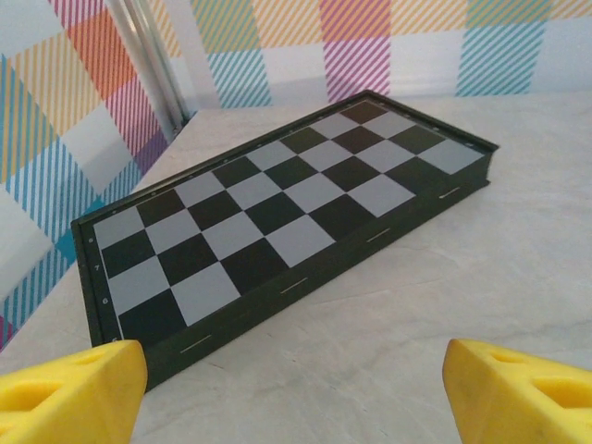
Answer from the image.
Input: Guess how far the chequerboard at pixel (277, 222) is from the lens. I need it in millimetres. Tell me briefly.
Output: Its depth is about 295mm.
Input: Which of these is closer to the viewer: pixel (16, 163) or pixel (536, 266)? Tell me briefly.
Output: I'd say pixel (536, 266).
Input: Please tell me the depth of pixel (425, 175) as seen from the camera. I need it in millimetres. Tell me briefly.
Output: About 308mm.
